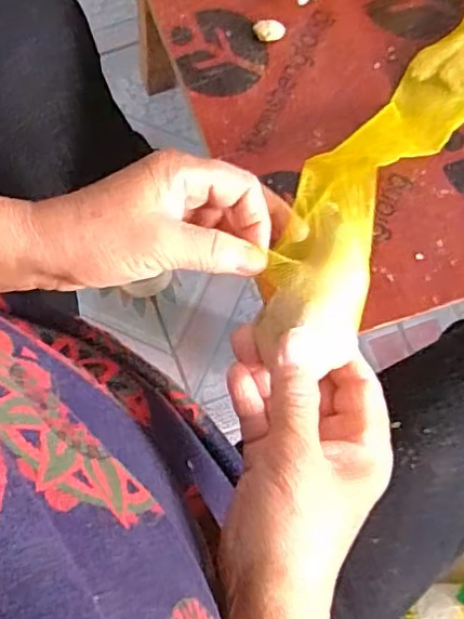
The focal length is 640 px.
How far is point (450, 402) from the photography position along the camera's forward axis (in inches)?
16.71

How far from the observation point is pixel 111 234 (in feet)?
0.98

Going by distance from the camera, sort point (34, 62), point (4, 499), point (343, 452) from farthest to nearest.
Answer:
point (34, 62)
point (343, 452)
point (4, 499)

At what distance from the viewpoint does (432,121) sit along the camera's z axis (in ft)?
1.46

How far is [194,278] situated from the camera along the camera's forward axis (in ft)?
2.93

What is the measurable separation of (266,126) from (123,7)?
0.70 metres

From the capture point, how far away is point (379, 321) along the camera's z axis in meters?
0.42

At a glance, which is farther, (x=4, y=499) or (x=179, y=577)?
(x=179, y=577)

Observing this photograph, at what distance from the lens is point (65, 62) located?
18.59 inches

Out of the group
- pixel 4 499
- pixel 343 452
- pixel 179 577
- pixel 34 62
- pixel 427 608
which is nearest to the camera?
pixel 4 499

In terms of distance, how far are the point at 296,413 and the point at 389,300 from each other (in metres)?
0.17

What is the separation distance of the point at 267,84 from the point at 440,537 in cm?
31.5

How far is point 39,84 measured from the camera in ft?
1.49

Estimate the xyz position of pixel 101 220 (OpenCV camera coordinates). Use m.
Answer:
(-0.064, -0.043, 0.299)

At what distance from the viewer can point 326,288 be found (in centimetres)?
31.4

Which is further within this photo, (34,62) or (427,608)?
(427,608)

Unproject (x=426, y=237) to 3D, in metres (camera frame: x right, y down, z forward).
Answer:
(0.123, -0.047, 0.440)

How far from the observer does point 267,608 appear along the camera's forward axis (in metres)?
0.27

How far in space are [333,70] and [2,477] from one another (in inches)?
15.28

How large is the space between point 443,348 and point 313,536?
9.40 inches

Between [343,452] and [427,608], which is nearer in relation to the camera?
[343,452]

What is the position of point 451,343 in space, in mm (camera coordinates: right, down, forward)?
(151, 24, 479)

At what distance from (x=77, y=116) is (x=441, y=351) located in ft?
1.08
